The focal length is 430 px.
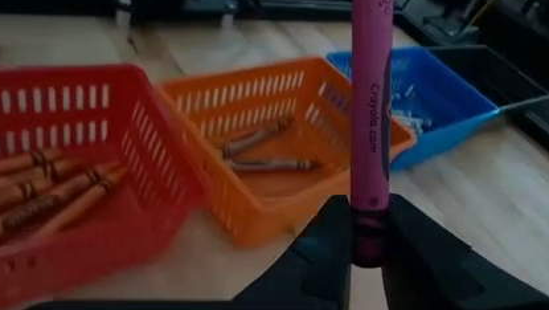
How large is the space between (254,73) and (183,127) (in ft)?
0.283

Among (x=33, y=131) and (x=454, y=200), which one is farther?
(x=454, y=200)

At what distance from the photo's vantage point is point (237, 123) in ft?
1.072

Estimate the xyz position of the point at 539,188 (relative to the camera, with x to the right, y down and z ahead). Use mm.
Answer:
(281, 36, 427)

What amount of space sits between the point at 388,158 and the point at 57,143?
23.2cm

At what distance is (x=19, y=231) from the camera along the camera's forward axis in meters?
0.229

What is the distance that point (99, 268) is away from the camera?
219 mm

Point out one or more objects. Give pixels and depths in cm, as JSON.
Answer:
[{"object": "red basket", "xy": [12, 184], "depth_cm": 23.9}, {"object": "orange basket", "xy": [278, 137], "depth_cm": 34.8}]

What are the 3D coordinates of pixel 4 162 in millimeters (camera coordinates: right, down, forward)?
(-144, 3, 247)

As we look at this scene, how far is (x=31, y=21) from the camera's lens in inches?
14.30

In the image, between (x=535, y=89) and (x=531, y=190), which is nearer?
(x=531, y=190)

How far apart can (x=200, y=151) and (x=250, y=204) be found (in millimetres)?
44

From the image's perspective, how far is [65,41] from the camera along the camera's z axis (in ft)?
1.177

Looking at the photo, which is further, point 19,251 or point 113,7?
point 113,7

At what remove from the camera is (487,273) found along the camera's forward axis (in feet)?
0.206

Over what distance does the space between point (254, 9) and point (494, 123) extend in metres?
0.321

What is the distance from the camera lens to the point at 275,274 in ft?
0.219

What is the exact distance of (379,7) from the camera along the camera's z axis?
0.280 ft
